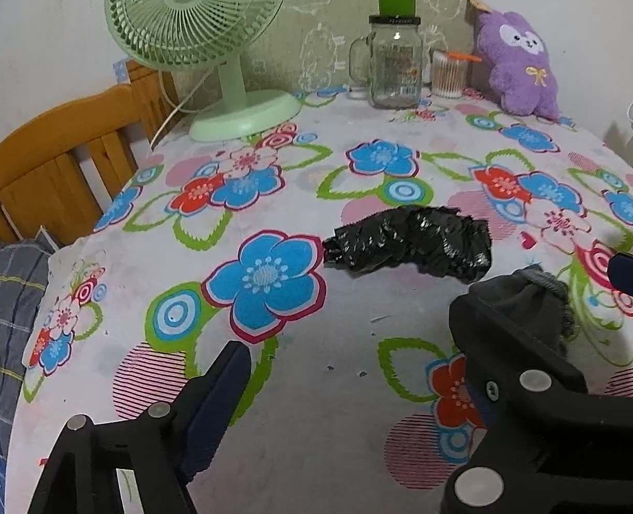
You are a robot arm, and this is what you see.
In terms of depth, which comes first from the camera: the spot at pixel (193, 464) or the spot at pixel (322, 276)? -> the spot at pixel (193, 464)
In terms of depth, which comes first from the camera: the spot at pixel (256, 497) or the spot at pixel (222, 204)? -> the spot at pixel (256, 497)
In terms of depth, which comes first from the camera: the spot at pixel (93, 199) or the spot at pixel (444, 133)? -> the spot at pixel (444, 133)
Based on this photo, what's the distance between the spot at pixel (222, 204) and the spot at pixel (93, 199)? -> 58.8 centimetres
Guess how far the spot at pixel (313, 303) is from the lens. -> 19.0 centimetres
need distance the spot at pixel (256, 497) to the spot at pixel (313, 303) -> 11.5 centimetres
